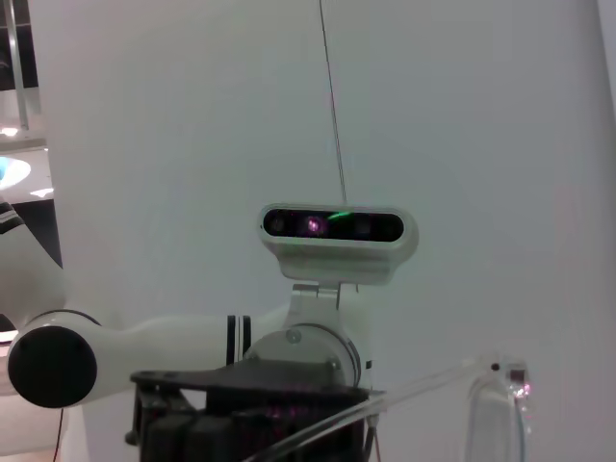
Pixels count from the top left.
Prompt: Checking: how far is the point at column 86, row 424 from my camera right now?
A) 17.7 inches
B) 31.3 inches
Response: B

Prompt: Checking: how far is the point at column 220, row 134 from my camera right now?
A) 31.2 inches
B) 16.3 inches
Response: A

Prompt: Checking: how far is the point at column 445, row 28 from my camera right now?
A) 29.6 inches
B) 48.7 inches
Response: A

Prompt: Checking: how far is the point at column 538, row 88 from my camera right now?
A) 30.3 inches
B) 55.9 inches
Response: A

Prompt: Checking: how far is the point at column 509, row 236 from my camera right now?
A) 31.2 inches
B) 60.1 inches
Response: A

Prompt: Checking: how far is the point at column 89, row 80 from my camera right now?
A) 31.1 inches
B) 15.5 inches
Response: A

